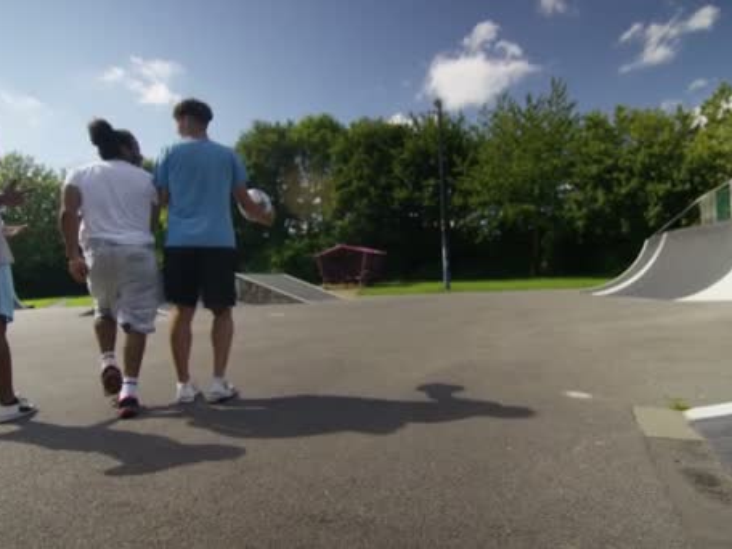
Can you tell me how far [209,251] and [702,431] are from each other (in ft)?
10.0

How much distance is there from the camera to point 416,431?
2271 millimetres

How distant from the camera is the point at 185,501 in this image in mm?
1654

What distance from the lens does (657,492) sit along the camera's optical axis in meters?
1.52

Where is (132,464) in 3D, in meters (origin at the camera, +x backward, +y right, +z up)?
(-2.03, -1.04, -0.86)

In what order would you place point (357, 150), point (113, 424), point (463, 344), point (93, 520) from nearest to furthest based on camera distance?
point (93, 520) < point (113, 424) < point (463, 344) < point (357, 150)

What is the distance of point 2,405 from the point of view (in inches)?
114

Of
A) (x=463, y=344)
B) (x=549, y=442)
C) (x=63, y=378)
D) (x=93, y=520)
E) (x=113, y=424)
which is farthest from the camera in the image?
(x=463, y=344)

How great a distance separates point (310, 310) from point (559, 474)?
8.61 metres

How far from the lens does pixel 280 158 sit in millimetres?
39340

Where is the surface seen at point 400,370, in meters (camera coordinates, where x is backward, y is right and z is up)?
(-3.73, 0.31, -0.83)

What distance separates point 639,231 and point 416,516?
30761 mm

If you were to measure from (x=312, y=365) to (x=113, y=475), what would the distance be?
224 centimetres

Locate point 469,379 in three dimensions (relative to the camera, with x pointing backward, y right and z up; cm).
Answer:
(-330, 82, -82)

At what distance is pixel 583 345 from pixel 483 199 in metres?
24.1

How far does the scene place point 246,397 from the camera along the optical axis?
10.2ft

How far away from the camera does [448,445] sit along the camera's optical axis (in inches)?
81.1

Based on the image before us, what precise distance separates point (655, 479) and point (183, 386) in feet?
9.10

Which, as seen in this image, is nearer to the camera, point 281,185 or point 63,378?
point 63,378

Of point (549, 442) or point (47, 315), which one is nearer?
point (549, 442)

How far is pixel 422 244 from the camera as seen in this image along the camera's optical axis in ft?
112

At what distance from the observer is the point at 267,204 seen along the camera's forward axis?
321 centimetres
